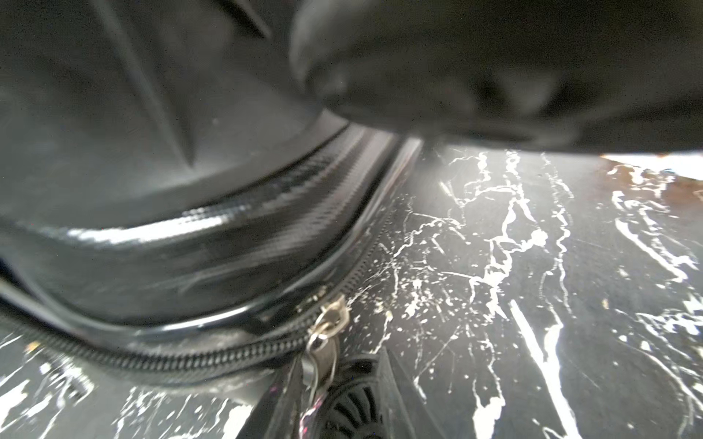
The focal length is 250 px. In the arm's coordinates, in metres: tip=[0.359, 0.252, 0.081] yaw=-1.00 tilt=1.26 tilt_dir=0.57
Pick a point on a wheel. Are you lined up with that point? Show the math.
Wheel: pixel (354, 410)
Going straight down, the gripper lands at: (342, 404)
Error right in the picture ≈ 0.003 m
Error up in the picture ≈ -0.018 m
Picture right, in the arm's axes = (cos(yaw), sin(yaw)) = (cos(-1.00), sin(-1.00)) = (0.540, -0.841)
Picture up, in the arm's axes = (-sin(yaw), cos(yaw)) = (0.841, 0.540)
Move = error right × picture right + error up × picture up = 0.003 × (0.540, -0.841) + (-0.018) × (0.841, 0.540) = (-0.014, -0.012) m
New position = tip + move = (0.359, 0.252) + (-0.014, -0.012) = (0.345, 0.240) m
Distance to move = √((-0.014)² + (-0.012)²) = 0.018 m
Lined up (within 0.02 m)? 0.018 < 0.02, so yes
